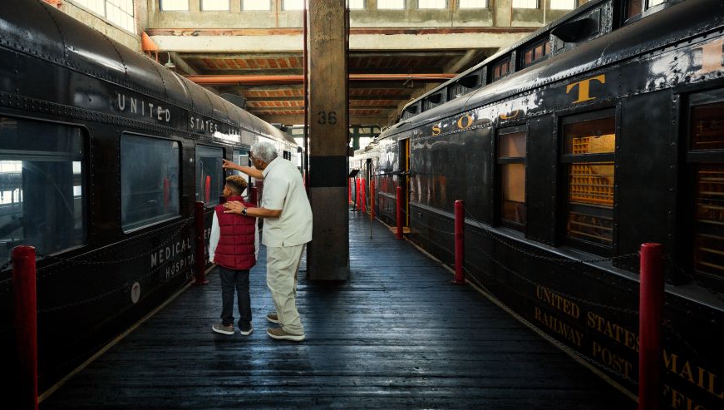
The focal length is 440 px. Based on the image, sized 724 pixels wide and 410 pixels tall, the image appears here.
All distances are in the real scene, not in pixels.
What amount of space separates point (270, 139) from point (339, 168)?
6.30 meters

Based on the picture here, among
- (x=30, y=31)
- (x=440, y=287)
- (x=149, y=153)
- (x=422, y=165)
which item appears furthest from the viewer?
(x=422, y=165)

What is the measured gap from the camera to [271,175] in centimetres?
403

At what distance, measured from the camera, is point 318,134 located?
636cm

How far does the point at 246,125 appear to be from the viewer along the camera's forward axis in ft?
31.3

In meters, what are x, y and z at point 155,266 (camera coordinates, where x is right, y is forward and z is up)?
(-2.51, 5.22, -0.75)

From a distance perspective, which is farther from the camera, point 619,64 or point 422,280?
point 422,280

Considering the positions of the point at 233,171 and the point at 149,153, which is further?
the point at 233,171

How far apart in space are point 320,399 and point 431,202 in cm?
589

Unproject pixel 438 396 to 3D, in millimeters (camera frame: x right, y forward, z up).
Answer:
(553, 3416, -1411)

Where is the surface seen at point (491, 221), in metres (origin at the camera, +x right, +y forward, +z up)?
(1.73, 6.21, -0.22)

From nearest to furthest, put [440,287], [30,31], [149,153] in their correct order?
[30,31] → [149,153] → [440,287]

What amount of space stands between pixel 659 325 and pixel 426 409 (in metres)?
1.57

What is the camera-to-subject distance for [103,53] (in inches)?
159

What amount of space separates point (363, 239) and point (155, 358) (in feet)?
22.6

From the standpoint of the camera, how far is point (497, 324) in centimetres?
495

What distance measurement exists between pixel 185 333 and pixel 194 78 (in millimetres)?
13162

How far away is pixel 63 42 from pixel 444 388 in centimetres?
412

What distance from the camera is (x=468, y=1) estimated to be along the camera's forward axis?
15.1m

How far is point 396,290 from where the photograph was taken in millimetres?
6220

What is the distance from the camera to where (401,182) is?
11.7 meters

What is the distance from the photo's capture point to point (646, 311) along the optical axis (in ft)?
9.74

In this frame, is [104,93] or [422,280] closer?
[104,93]
